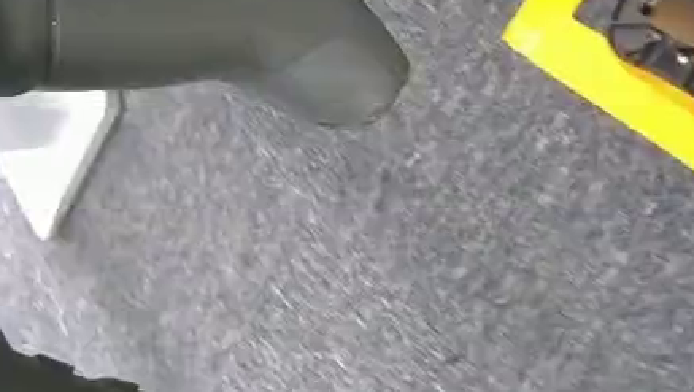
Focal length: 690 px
Which has the larger depth value, the surface at x=486, y=364 or the surface at x=83, y=103?
(1) the surface at x=83, y=103 (2) the surface at x=486, y=364
1
What's the camera's distance to the surface at x=690, y=148?
(1) 298 mm (2) 653 mm
2
Find the real distance, not the image one, between the surface at x=690, y=148 and the surface at x=231, y=251.
(1) 1065 mm (2) 415 mm (3) 664 mm
3
Report the depth difference of the surface at x=54, y=189 with respect to the surface at x=197, y=107.
(1) 215 mm (2) 356 mm
1
Check whether the distance from the camera to the surface at x=97, y=192 exceeds 2500 mm.
(1) No (2) Yes
1
